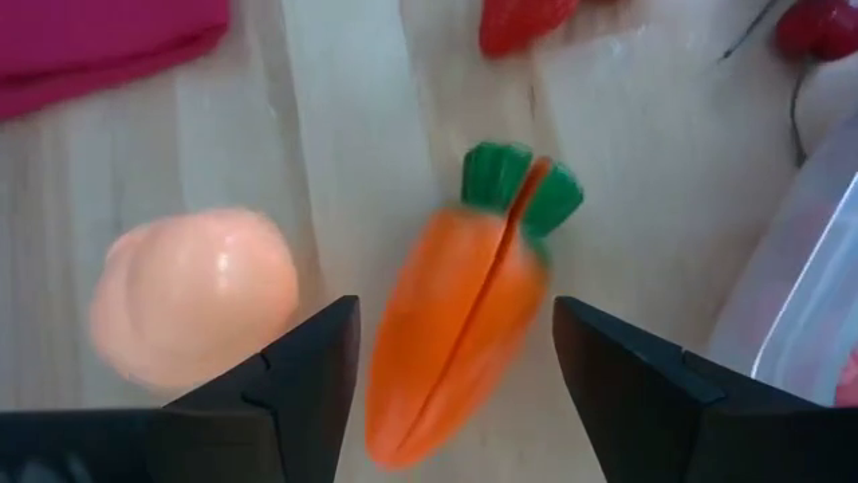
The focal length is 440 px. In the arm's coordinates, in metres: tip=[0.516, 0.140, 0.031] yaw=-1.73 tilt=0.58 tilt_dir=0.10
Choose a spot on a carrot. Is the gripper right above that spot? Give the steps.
Carrot: pixel (461, 315)
Spot straight below the gripper: (472, 317)
Offset right in the image ≈ -0.002 m
Offset up in the image ≈ 0.001 m
Image right, in the arm's axes = (cos(yaw), sin(yaw)) = (cos(-1.73), sin(-1.73)) = (-0.159, -0.987)
Image up, in the arm's axes = (-sin(yaw), cos(yaw)) = (0.987, -0.159)
Move = offset right × image right + offset up × image up = -0.002 × (-0.159, -0.987) + 0.001 × (0.987, -0.159) = (0.001, 0.002) m
New position = tip + move = (0.516, 0.140) + (0.001, 0.002) = (0.517, 0.142) m
Distance to move = √(0.001² + 0.002²) = 0.002 m
Lined up (within 0.02 m)? 0.002 < 0.02, so yes
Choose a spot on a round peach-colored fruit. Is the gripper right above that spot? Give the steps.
Round peach-colored fruit: pixel (195, 295)
Spot straight below the gripper: (472, 317)
Offset right in the image ≈ -0.081 m
Offset up in the image ≈ 0.006 m
Image right, in the arm's axes = (cos(yaw), sin(yaw)) = (cos(-1.73), sin(-1.73)) = (-0.159, -0.987)
Image up, in the arm's axes = (-sin(yaw), cos(yaw)) = (0.987, -0.159)
Move = offset right × image right + offset up × image up = -0.081 × (-0.159, -0.987) + 0.006 × (0.987, -0.159) = (0.019, 0.079) m
New position = tip + move = (0.516, 0.140) + (0.019, 0.079) = (0.535, 0.219) m
Distance to move = √(0.019² + 0.079²) = 0.081 m
Lined up (within 0.02 m)? 0.081 ≥ 0.02, so no
